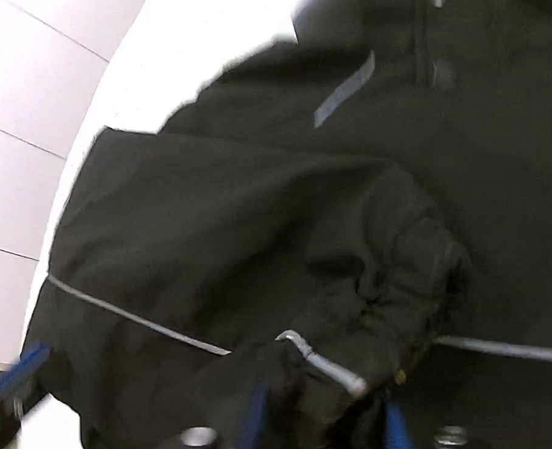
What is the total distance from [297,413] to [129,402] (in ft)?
0.46

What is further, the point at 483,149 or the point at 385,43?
the point at 385,43

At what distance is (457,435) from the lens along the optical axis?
67 millimetres

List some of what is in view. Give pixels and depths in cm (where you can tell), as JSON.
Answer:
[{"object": "sleeve cuff", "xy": [387, 303]}, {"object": "black jacket", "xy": [539, 204], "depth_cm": 13.5}]

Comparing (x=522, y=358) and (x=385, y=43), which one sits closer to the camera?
(x=522, y=358)

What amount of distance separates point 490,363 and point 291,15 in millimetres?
326

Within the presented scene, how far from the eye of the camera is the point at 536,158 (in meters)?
0.14

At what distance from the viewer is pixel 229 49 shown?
1.154 feet

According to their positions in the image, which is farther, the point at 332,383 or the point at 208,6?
the point at 208,6

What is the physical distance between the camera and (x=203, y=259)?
18.7 centimetres

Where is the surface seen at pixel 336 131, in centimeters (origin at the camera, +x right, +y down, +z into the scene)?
(3.2, -5.2, 20.3)

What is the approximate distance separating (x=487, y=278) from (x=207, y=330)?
0.452 feet

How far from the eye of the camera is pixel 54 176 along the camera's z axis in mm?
1162

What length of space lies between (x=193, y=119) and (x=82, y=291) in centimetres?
14.1

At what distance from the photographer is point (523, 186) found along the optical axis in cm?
14.1

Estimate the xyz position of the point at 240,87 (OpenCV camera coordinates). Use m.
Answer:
(-0.027, -0.096, 0.252)

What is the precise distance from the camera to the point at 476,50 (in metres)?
0.17

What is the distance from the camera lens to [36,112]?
1085 millimetres
